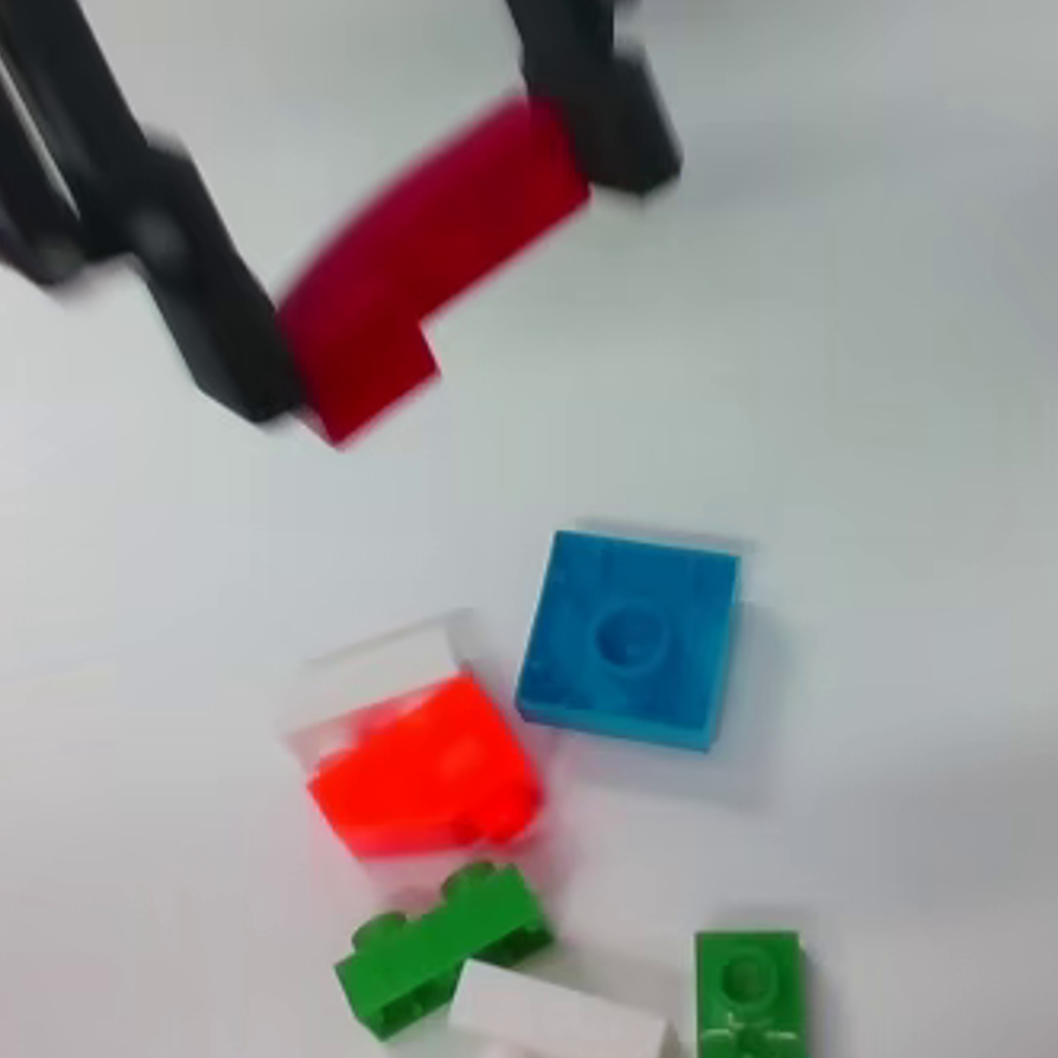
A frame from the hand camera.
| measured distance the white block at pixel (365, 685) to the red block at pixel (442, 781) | 21 millimetres. |
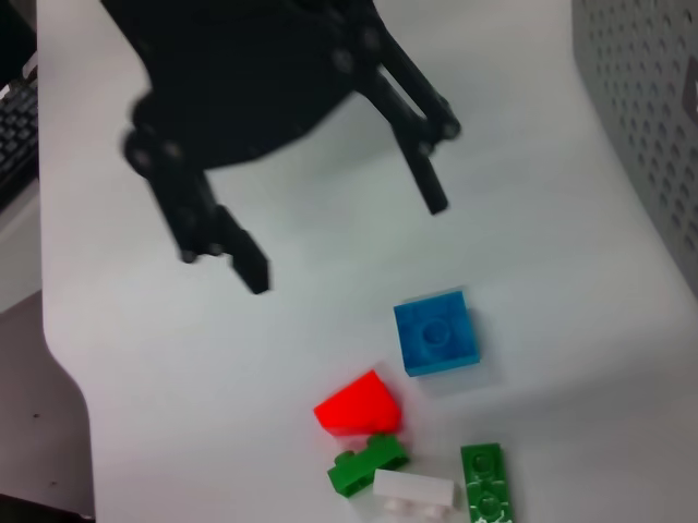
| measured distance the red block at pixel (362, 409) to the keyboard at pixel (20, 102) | 659 millimetres. |
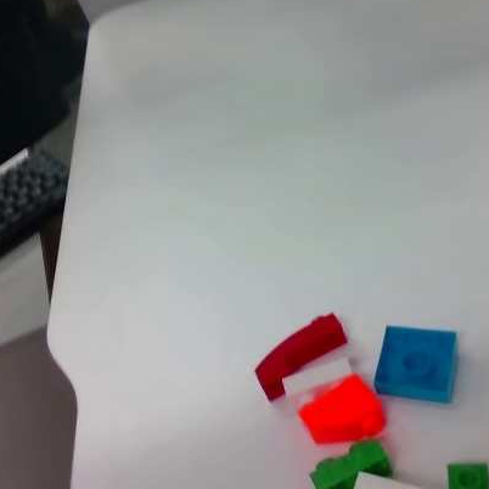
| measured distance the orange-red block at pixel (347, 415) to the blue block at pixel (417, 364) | 40 millimetres. |
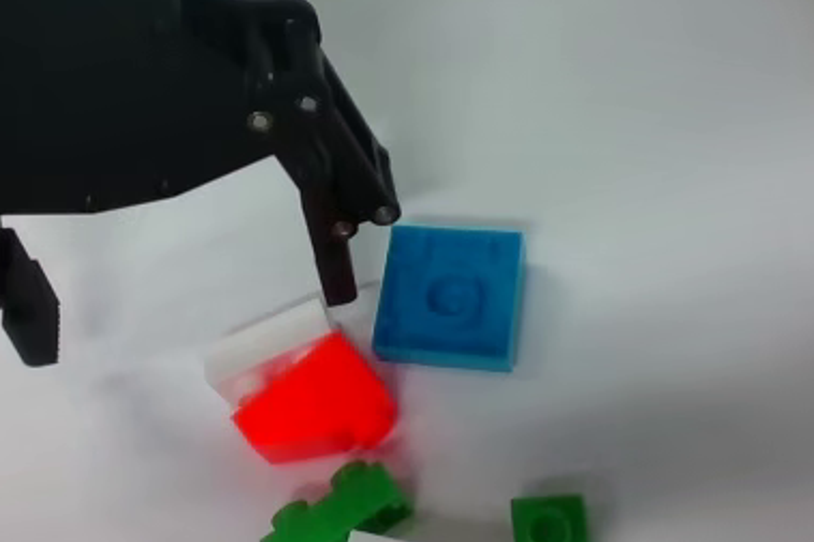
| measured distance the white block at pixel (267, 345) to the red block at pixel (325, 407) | 21 millimetres. |
